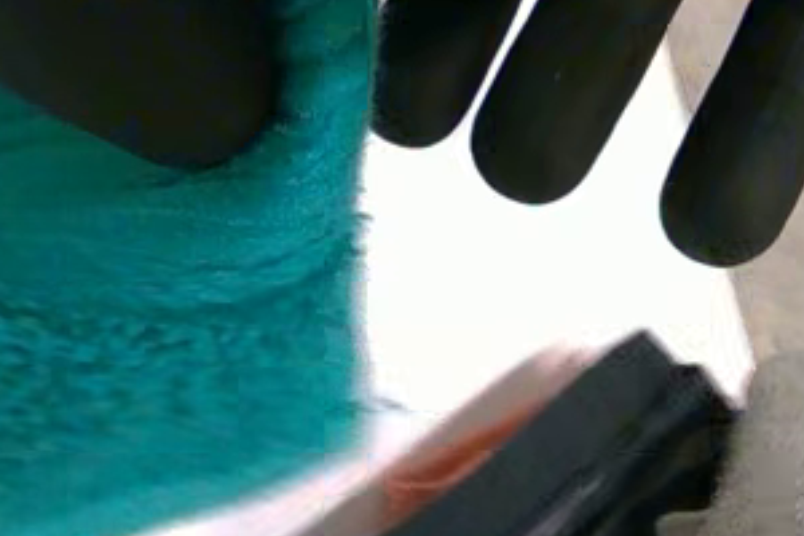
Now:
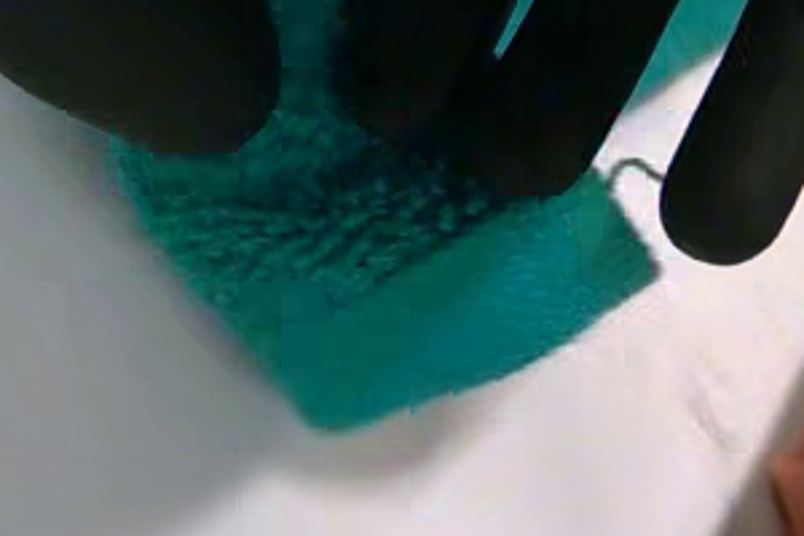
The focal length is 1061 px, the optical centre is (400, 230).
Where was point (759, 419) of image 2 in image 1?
[404, 442]
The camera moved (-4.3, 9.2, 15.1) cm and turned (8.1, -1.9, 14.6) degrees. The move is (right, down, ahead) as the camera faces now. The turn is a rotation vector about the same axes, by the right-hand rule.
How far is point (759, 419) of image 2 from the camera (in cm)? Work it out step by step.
Same point in image 1: (404, 442)
Lens distortion: small
Corrected for the turn = (404, 442) rotated by (-8.1, 1.9, -14.6) degrees = (515, 590)
Parallax in x = 515 − 759 = -244 px
Pixels from centre = 515 − 400 = 115 px
Depth = (focal length × move right − pixels from centre × move ahead) / parallax = (1061 × (-4.3) − 115 × 15.1) / (-244) = (-4562.3 − 1736.5) / (-244) = -6298.8 / (-244) = 25.8 cm
